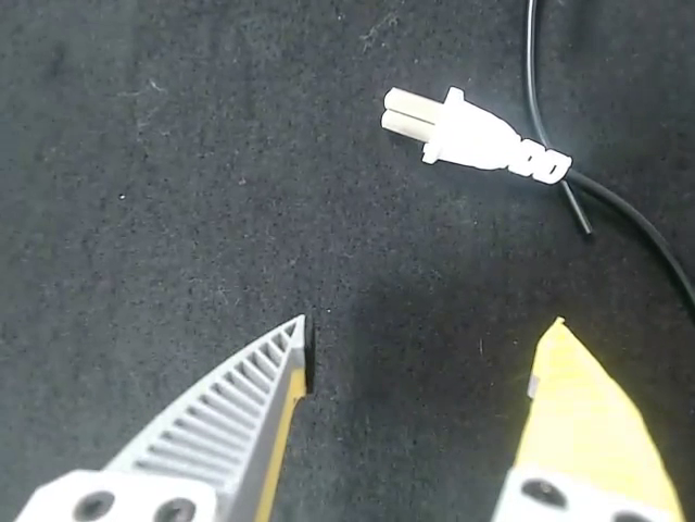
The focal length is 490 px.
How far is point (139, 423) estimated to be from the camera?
15.5 cm

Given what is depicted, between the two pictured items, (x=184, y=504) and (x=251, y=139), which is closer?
(x=184, y=504)

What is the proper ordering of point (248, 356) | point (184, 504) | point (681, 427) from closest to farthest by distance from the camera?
1. point (184, 504)
2. point (248, 356)
3. point (681, 427)

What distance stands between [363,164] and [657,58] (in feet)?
0.309

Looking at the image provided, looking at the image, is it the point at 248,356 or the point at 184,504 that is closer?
the point at 184,504

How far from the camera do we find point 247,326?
0.153m

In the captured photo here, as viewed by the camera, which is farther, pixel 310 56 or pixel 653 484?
pixel 310 56

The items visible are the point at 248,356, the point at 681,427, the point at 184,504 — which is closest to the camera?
the point at 184,504

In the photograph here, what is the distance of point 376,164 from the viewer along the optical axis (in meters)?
0.153

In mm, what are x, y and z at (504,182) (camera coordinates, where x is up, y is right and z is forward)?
(22, 51, 150)

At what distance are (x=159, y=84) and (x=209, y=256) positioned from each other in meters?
0.058

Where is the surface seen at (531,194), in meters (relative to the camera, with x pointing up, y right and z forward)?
(0.018, 0.059, 0.149)

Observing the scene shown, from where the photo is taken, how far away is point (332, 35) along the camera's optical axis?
0.157 meters

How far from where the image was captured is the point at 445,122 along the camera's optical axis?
0.443 ft

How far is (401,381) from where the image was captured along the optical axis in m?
0.149

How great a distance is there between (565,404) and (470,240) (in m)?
0.063

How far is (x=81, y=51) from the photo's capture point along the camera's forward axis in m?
0.164

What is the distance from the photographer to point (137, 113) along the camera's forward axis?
0.528 ft

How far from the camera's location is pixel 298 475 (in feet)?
0.489

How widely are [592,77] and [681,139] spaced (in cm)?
3.2

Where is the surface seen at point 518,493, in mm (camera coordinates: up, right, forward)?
(-34, 26, 71)

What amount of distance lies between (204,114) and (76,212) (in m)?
0.052

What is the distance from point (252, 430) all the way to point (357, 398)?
0.064 meters
